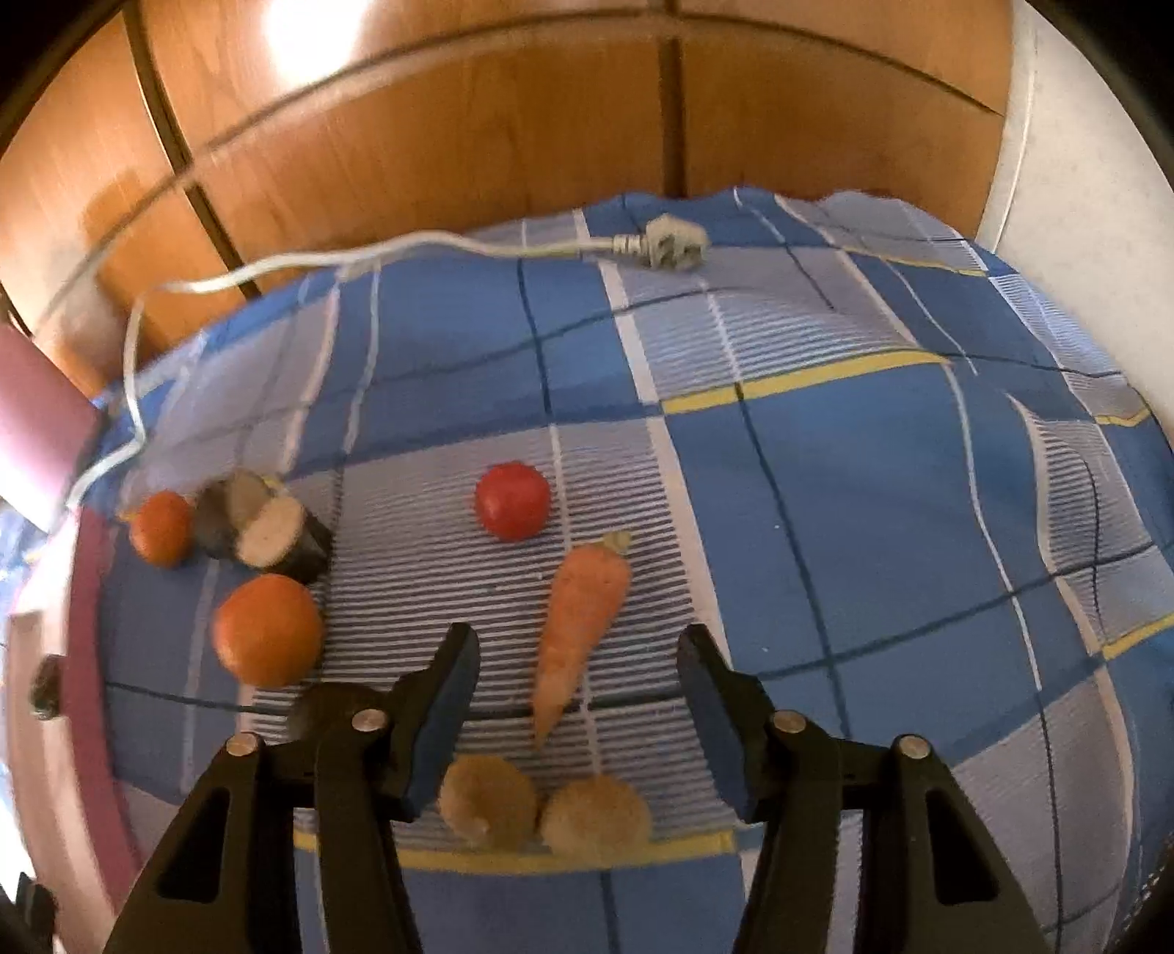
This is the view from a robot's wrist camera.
If you convert top-origin pixel y to y-up coordinates using y' = height - y, which has the larger y', the carrot at <580, 624> or the loose plug at <664, 246>?
the loose plug
In the OpenGL convention, where the camera looks down the negative z axis, which object has the more negative z value, the loose plug at <664, 246> or the carrot at <580, 624>?
the loose plug
